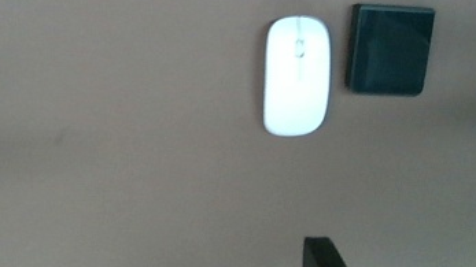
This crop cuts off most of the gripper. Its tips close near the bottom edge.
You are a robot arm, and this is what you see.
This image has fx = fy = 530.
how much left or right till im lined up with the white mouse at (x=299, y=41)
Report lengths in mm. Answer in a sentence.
To line the gripper up with the white mouse at (x=299, y=41), it needs to move 116 millimetres to the right.
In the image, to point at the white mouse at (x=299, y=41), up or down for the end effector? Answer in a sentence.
To line up on the white mouse at (x=299, y=41), the camera view shows the gripper should go up.
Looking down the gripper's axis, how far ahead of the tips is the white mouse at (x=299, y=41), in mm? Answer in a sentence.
The gripper's remaining advance to be level with the white mouse at (x=299, y=41) is 315 millimetres.
